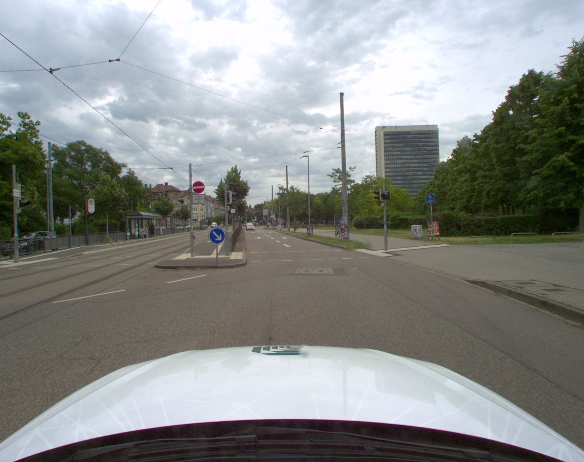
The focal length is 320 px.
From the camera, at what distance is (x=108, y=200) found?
87.3ft

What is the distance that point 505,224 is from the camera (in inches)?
948

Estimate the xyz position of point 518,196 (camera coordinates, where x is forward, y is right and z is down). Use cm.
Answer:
(2623, 1763, -269)

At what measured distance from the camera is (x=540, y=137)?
80.4 feet

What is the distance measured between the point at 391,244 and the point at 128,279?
14905mm

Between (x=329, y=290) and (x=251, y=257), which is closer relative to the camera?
(x=329, y=290)

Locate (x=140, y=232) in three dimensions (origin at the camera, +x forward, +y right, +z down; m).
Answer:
(36.38, -17.68, 0.13)

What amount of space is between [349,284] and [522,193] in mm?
22898

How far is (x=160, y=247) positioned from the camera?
905 inches

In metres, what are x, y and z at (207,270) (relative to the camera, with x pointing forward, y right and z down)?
(11.63, -3.13, 1.43)

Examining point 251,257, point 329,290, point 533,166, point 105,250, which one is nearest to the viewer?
point 329,290

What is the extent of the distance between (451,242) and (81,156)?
47569 millimetres

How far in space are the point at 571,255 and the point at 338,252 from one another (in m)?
9.01

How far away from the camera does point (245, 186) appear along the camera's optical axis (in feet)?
93.6

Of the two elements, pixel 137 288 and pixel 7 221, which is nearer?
pixel 137 288

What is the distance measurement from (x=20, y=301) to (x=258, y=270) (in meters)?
6.24

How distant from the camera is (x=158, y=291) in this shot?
24.0 feet

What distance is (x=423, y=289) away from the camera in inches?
299

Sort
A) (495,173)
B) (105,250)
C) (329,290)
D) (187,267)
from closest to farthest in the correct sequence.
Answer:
1. (329,290)
2. (187,267)
3. (105,250)
4. (495,173)

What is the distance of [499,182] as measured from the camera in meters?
27.1

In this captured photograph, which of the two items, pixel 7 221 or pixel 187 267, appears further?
pixel 7 221

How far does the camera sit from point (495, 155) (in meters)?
27.0

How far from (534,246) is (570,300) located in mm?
11749
